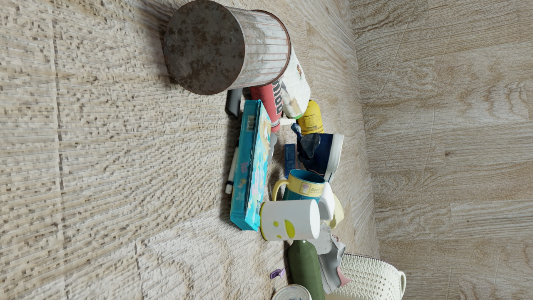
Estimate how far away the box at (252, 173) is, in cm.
69.3
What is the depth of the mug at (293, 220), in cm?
78.8
